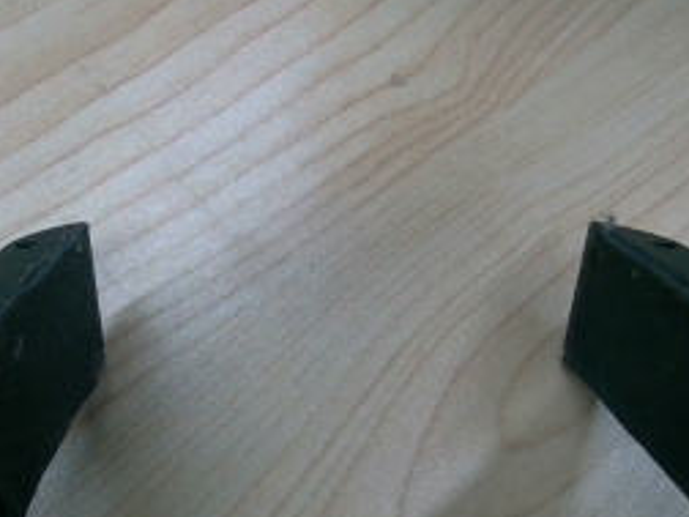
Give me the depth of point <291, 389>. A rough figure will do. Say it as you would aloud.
Eleven centimetres.
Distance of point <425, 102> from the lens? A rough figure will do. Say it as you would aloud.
Fourteen centimetres.
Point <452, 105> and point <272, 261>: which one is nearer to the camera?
Point <272, 261>.
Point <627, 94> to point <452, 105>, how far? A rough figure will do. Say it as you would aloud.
Four centimetres.
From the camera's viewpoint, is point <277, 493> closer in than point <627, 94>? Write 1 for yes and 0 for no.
1
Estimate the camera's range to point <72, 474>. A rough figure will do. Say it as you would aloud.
Ten centimetres.
